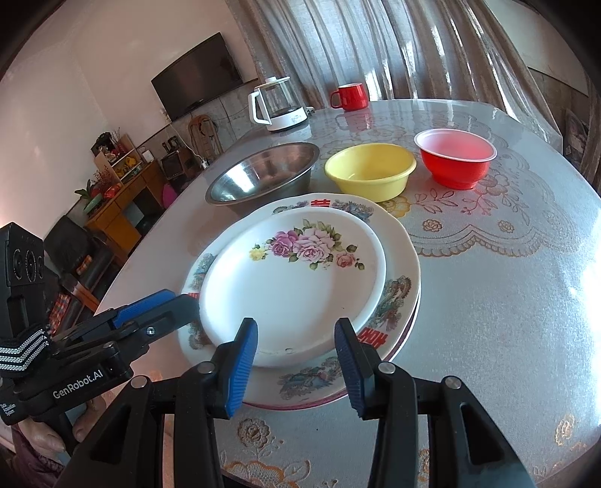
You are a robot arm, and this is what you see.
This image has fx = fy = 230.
The spot at pixel (224,260) and the spot at pixel (122,146): which one is nearer to the camera?
Answer:
The spot at pixel (224,260)
Could you tell me how far apart the spot at pixel (369,128) and the spot at pixel (333,135) really are (mm)?
Answer:
86 millimeters
Let me know the depth of the spot at pixel (333,135). In mm, please.
Answer:
462 millimeters
hey which is further back, the spot at pixel (421,361) or the spot at pixel (369,128)
Answer:
The spot at pixel (369,128)
Find the distance between the spot at pixel (141,329) and the camera. In mm, please.
Answer:
103 millimeters
What is the depth value of the spot at pixel (138,199) (mm)?
Answer:
2479 millimeters
Estimate the real-world distance between the spot at pixel (141,329) and the spot at pixel (138,199). In mm, please.
Answer:
3238 millimeters
